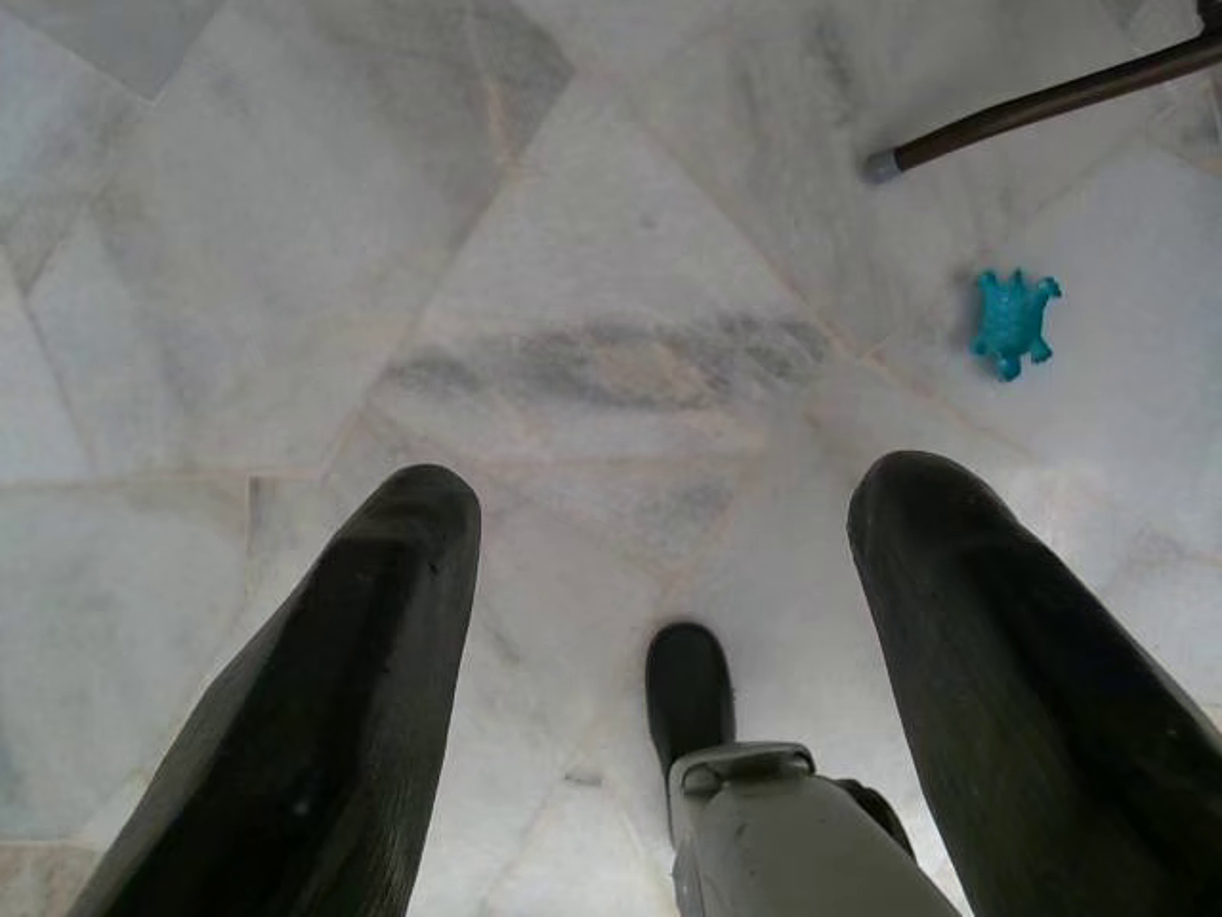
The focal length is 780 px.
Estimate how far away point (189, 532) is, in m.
0.680
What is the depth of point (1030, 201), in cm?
65.6
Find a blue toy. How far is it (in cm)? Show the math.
Location: (1012, 319)
Endpoints: (1009, 381), (1020, 273)
Apparent span = √((1020 - 1009)² + (381 - 273)²) = 109 px
Real span ≈ 9.1 cm
Depth = focal length × real span / apparent span = 780 × 9.1 / 109 = 65.1 cm
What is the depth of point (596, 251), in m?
0.673
